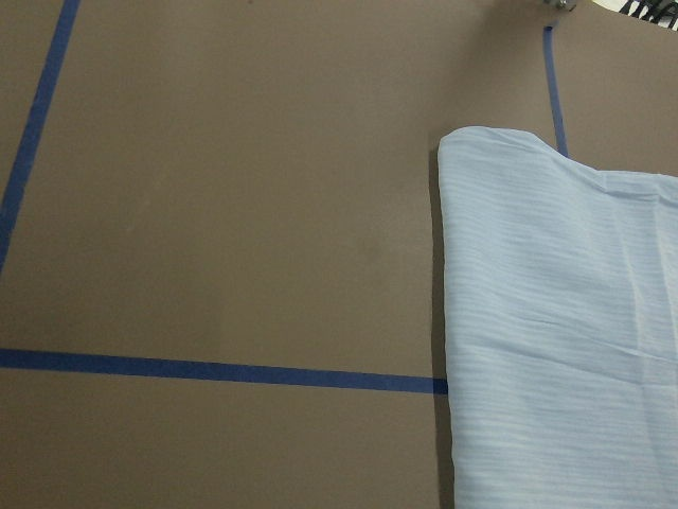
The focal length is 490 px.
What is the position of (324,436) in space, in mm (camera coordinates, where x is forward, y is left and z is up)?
(289, 9, -105)

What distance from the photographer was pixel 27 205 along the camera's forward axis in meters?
0.29

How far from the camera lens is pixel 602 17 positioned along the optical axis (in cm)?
50.0

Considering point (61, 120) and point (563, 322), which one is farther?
point (563, 322)

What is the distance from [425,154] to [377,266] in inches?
4.09

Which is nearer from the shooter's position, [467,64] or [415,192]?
[415,192]

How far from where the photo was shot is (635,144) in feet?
1.47

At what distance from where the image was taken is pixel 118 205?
0.30 metres

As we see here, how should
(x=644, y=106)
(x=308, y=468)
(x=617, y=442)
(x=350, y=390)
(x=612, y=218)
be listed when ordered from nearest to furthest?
(x=308, y=468) → (x=350, y=390) → (x=617, y=442) → (x=612, y=218) → (x=644, y=106)

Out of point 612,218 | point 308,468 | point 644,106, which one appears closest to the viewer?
point 308,468

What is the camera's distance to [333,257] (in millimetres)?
329

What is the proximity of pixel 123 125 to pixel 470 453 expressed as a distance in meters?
0.30

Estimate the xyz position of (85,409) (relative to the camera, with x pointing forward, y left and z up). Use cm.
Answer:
(26.0, 13.4, -8.1)

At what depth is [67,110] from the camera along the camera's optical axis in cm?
31.2

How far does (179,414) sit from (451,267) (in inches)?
7.92

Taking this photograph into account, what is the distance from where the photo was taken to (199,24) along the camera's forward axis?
361 mm

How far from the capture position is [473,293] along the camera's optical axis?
0.35m

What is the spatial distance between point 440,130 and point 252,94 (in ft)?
0.48

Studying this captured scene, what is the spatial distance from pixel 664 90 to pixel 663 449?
349mm

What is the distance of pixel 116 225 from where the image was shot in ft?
0.97

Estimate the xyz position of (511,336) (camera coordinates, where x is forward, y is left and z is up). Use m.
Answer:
(0.345, -0.120, -0.055)

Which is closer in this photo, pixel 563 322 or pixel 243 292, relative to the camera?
pixel 243 292

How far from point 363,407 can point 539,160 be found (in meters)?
0.25
